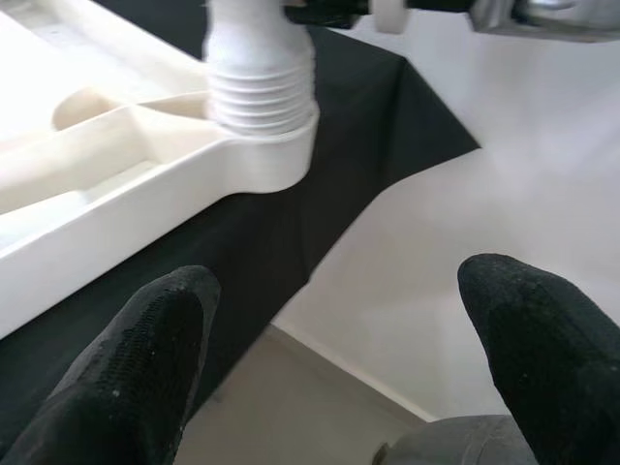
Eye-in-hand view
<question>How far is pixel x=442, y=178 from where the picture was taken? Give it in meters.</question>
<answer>0.412 meters.</answer>
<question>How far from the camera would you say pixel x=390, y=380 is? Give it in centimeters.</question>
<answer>82.6 centimeters.</answer>
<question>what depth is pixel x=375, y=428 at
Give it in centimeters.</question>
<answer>83.5 centimeters.</answer>
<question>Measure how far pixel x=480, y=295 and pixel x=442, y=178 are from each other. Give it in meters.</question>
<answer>0.345 meters.</answer>
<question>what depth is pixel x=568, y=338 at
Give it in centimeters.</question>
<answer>6.6 centimeters.</answer>
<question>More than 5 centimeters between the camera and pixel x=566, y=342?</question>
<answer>Yes.</answer>
